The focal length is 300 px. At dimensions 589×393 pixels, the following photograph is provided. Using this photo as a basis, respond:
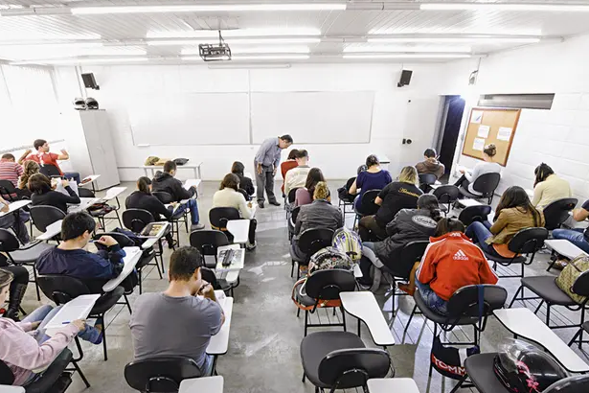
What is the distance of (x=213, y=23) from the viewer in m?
4.05

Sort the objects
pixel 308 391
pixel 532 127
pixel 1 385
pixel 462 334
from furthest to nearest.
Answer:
pixel 532 127, pixel 462 334, pixel 308 391, pixel 1 385

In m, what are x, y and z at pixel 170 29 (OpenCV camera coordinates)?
(-1.82, -2.43, 4.43)

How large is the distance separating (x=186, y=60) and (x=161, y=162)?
2.53m

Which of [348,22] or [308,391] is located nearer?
[308,391]

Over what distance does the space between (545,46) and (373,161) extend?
3843 mm

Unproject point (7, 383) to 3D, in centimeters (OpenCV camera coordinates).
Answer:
(-163, 106, 155)

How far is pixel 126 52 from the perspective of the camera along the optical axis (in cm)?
620

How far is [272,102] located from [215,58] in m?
3.66

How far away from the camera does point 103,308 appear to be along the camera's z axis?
2.50 meters

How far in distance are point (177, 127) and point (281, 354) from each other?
711cm

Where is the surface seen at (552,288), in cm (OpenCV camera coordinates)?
(239, 87, 293)

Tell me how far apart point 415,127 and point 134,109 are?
776 cm

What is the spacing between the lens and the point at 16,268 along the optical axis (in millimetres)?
2721

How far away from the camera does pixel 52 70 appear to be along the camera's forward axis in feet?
26.0

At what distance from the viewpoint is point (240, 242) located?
10.8 ft

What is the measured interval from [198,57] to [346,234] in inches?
240

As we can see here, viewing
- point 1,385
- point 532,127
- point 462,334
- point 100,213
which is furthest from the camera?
point 532,127

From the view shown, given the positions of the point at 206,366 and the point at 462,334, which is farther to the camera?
the point at 462,334

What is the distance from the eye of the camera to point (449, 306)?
2.36m

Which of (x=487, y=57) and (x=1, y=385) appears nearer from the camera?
(x=1, y=385)

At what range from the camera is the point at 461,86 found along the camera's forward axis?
790 cm

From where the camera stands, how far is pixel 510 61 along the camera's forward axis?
6.40 meters
